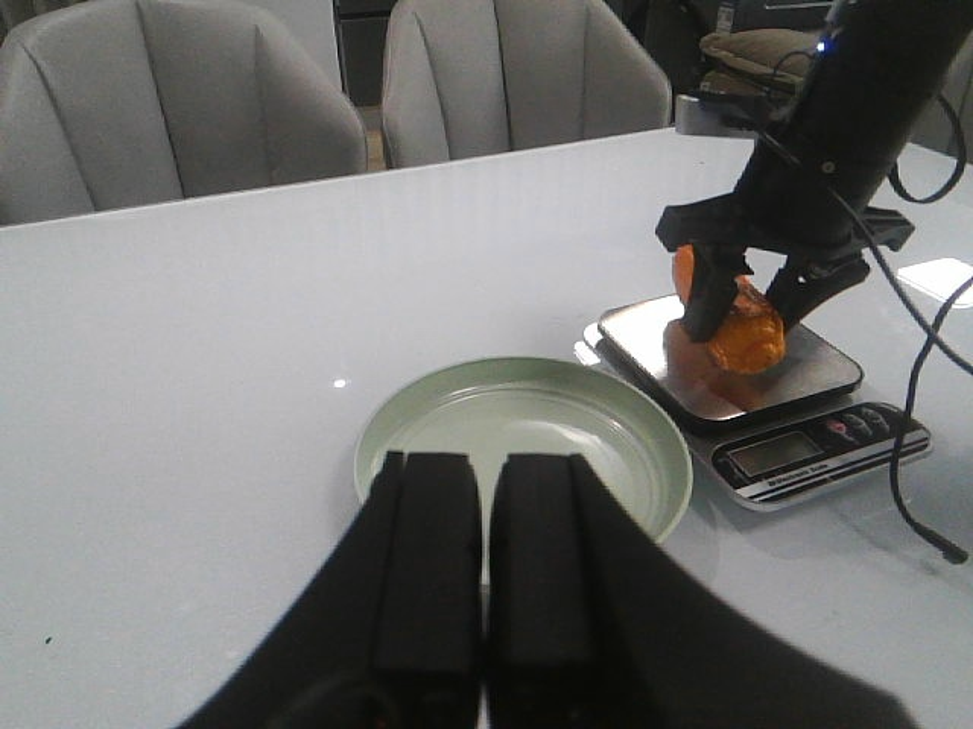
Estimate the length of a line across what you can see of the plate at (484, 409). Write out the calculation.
True size ≈ 19.5 cm
Opposite edges: (366, 428), (690, 457)
Size in pixels = sqrt((690 - 366)^2 + (457 - 428)^2) = 325 px
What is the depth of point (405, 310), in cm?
63.8
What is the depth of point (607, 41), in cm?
120.7
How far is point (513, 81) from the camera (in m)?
1.244
